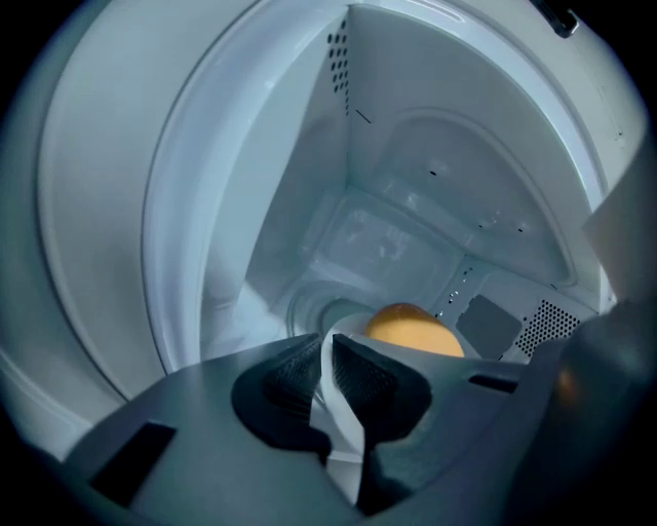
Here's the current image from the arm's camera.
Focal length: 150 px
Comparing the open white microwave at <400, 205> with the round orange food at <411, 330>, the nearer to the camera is the round orange food.
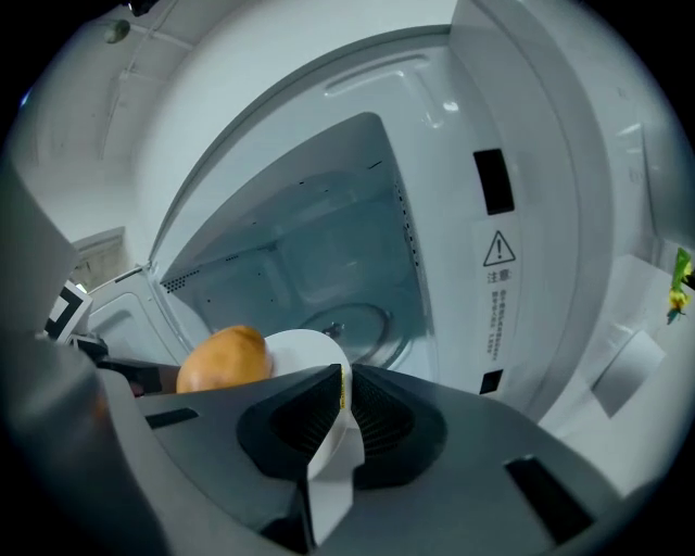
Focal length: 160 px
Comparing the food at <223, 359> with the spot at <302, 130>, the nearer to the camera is the spot at <302, 130>.
